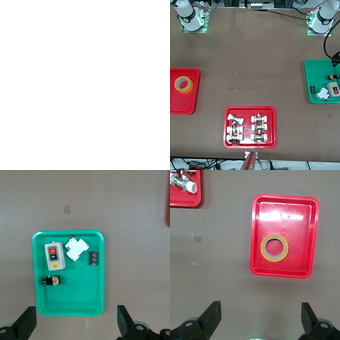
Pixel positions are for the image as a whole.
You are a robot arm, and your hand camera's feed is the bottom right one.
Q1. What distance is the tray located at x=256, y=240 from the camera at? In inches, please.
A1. 23 in

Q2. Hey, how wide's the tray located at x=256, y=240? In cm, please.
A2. 26 cm

